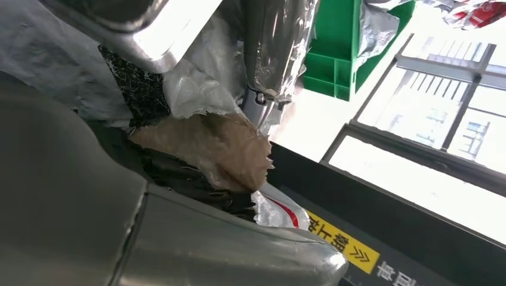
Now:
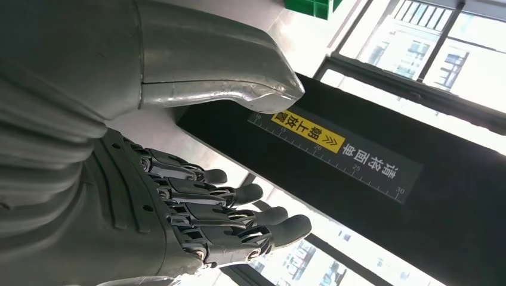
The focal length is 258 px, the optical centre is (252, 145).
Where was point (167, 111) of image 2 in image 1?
hidden
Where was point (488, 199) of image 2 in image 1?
out of view
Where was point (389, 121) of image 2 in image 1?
[436, 233]
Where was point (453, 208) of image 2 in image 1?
out of view
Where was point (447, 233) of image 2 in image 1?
out of view
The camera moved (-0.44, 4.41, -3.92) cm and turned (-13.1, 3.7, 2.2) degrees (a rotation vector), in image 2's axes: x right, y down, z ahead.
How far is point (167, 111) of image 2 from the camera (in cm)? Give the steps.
Match in image 1: hidden, so can't triangulate
Depth ≈ 32.4 cm
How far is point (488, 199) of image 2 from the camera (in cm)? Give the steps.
Match in image 1: out of view, so can't triangulate
Depth ≈ 22.9 cm
